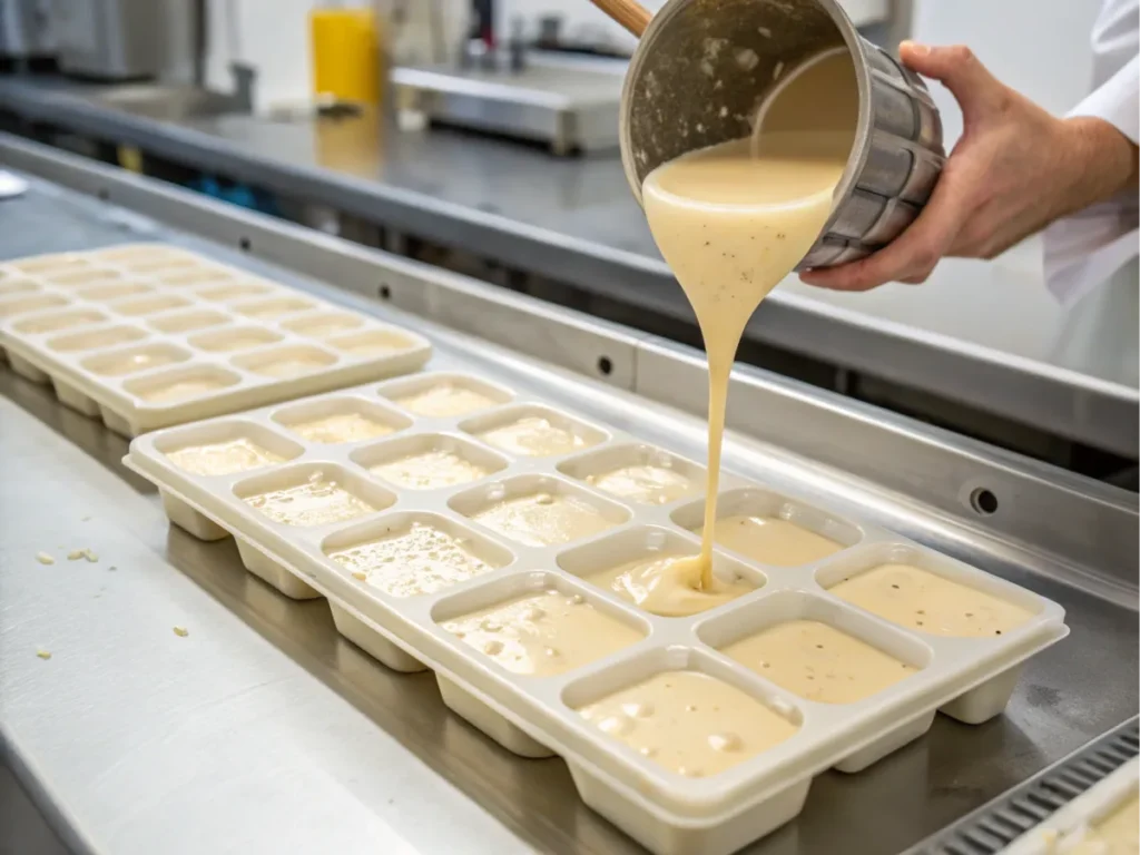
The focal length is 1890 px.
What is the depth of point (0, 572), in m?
1.013
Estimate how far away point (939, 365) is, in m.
1.171
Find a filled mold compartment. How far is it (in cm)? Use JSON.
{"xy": [946, 612], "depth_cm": 93.3}
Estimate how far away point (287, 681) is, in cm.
92.1
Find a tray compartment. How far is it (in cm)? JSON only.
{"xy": [528, 599], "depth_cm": 94.1}
